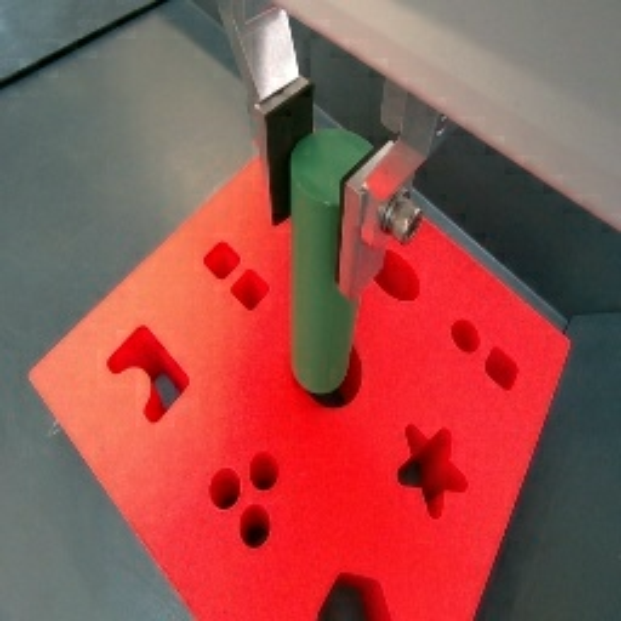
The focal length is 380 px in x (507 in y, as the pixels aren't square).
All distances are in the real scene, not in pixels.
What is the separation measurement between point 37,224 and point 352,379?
0.27m

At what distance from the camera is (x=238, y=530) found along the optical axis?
0.592 ft

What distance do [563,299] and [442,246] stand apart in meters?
0.12

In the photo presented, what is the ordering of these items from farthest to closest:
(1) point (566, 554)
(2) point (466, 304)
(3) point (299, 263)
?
(2) point (466, 304) > (1) point (566, 554) > (3) point (299, 263)

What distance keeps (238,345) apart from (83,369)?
8.4 centimetres

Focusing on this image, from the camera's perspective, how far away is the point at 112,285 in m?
0.29

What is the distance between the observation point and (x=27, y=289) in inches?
10.93

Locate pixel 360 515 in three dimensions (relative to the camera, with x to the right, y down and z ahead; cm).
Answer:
(2.8, 7.7, 18.8)

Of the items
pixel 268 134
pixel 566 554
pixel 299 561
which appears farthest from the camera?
pixel 566 554

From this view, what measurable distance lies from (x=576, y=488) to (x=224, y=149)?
332 mm

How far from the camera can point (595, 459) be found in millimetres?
224

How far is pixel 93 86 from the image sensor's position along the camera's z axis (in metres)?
0.37

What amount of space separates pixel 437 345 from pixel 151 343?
0.569 ft

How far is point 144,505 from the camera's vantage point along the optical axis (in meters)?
0.18

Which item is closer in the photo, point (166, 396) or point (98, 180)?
point (166, 396)

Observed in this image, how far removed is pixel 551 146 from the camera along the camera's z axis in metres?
0.06

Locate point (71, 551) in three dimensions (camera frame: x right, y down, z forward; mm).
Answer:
(-133, 104, 214)

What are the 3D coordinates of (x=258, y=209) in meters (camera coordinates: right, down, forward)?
(-0.031, -0.052, 0.261)

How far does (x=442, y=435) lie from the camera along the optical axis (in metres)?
0.21

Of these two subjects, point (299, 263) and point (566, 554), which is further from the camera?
point (566, 554)

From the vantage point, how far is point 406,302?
24.2cm

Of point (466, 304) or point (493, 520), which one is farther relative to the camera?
point (466, 304)

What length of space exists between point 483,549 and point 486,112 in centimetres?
17.6
